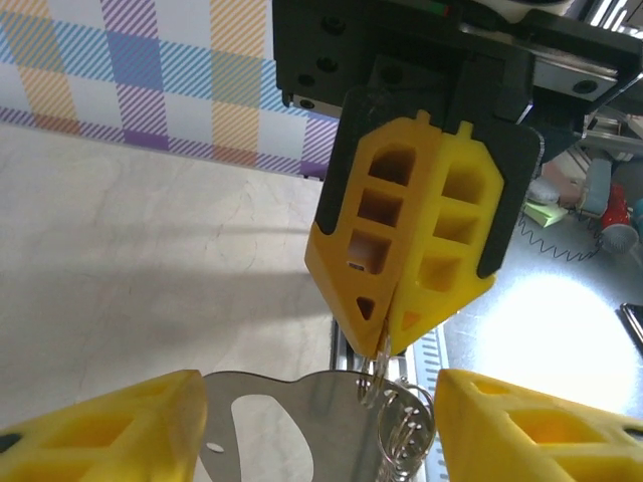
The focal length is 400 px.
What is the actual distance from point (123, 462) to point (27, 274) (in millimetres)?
511

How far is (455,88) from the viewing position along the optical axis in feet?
0.323

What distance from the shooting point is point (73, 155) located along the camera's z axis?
2.132 feet

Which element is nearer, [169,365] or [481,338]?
[169,365]

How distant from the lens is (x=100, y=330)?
1.389 feet

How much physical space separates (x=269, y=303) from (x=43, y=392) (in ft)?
0.792

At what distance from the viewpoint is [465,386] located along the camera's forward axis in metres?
0.080

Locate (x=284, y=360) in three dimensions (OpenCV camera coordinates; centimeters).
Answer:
(-3.4, 13.0, 43.1)

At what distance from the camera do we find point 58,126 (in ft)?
2.527

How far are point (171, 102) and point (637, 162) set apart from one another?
1.191 m

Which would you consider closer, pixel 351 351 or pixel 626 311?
pixel 351 351

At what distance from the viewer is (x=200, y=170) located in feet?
2.210

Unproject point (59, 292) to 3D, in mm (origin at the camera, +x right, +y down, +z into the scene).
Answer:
(-295, 58, 450)

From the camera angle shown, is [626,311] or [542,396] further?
[626,311]

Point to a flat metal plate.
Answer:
[292,423]

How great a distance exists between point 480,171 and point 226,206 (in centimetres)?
54.5

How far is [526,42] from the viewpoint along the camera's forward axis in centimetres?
11.0

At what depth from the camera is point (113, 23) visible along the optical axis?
2.097 ft
